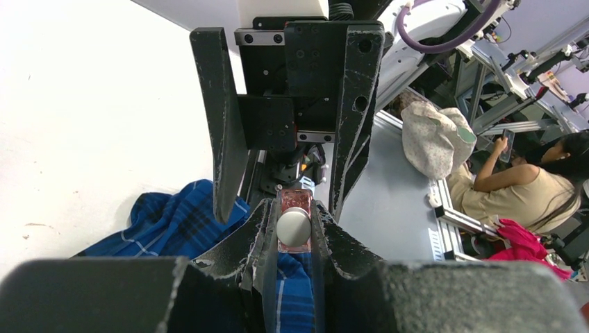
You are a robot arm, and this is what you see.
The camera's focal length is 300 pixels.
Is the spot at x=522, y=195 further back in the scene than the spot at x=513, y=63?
nope

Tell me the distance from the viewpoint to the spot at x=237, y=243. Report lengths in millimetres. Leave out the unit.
88

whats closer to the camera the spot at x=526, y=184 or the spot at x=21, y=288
spot at x=21, y=288

